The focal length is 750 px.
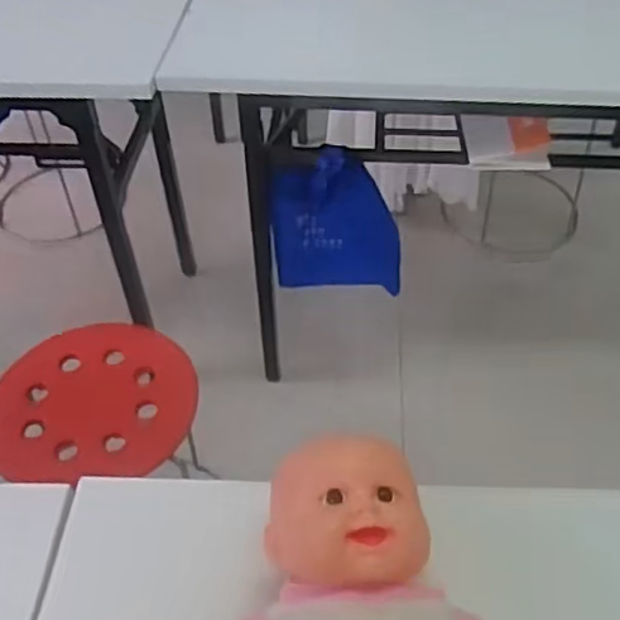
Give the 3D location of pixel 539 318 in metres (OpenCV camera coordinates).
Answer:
(0.651, 0.025, 2.100)

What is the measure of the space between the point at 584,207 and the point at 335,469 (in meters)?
1.752

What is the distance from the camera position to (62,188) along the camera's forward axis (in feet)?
6.588

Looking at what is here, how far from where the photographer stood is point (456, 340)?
85.01 inches

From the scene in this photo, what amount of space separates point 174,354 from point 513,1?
3.189 ft

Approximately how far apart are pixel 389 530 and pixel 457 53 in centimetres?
126.7

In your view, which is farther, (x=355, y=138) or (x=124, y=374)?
(x=355, y=138)

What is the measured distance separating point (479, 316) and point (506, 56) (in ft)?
2.748

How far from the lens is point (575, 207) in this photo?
6.711ft

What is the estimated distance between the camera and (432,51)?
154.5 centimetres

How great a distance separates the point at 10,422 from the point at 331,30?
99.3 centimetres

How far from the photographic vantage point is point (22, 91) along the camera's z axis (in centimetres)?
125.5

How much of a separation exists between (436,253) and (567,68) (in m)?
0.758

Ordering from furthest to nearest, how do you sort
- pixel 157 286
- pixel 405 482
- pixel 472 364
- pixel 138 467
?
pixel 472 364, pixel 157 286, pixel 138 467, pixel 405 482

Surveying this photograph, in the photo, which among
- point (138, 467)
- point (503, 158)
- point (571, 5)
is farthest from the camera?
point (571, 5)

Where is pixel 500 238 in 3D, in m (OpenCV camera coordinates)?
(0.544, -0.205, 2.111)

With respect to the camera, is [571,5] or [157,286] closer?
[571,5]

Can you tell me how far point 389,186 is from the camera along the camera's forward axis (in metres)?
2.032

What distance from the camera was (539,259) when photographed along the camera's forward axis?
2.126m

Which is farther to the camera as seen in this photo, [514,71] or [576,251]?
[576,251]

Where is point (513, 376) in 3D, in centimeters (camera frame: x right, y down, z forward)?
(57.9, 19.1, 211.9)

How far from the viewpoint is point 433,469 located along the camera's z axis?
2.203 m

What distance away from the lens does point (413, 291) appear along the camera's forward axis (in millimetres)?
2175
